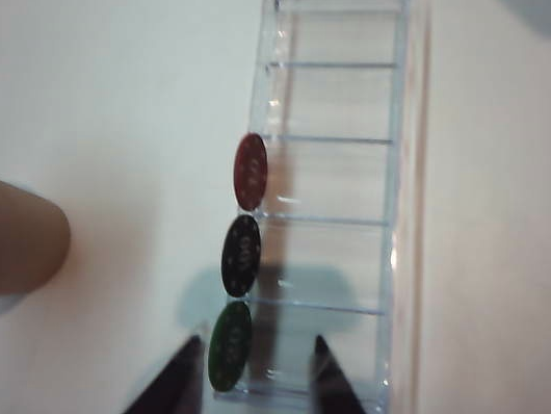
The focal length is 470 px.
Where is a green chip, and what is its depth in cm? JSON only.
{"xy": [231, 359], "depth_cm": 20.9}
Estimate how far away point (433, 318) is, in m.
0.222
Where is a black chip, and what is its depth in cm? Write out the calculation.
Pixel: (240, 254)
Opposite edges: (238, 297), (243, 214)
Size in pixels = √((243 - 238)² + (297 - 214)²) = 83 px
Actual size ≈ 3.8 cm
Depth = focal length × actual size / size in pixels = 470 × 3.8 / 83 = 21.5 cm
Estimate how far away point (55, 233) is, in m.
0.247
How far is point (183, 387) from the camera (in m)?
0.080
